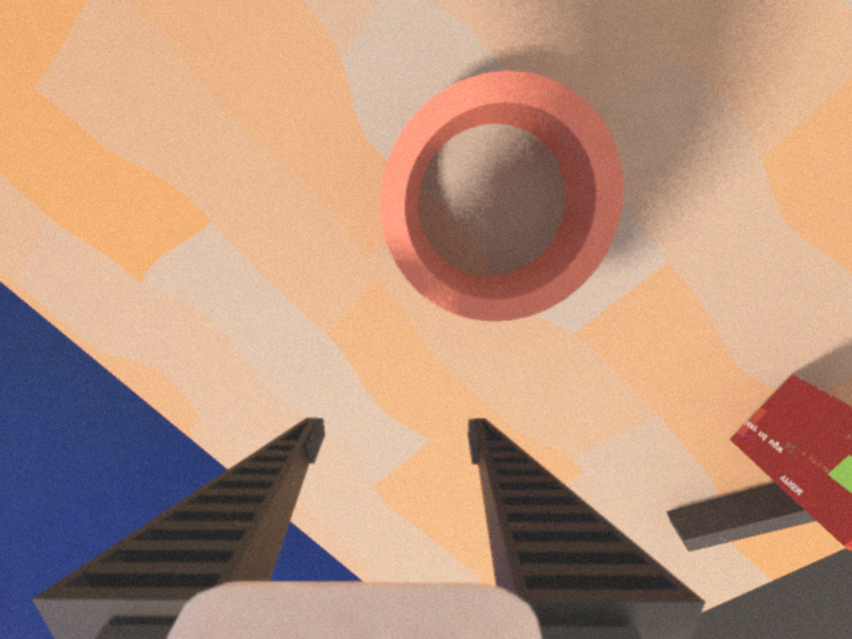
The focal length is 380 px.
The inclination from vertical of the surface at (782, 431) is 0°.
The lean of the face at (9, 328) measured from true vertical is 0°.
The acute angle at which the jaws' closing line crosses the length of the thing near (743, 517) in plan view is 26°.
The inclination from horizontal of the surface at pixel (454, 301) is 0°.
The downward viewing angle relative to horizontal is 71°.
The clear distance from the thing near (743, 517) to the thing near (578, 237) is 18.0 centimeters.
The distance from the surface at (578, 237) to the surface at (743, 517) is 20.4 centimeters.
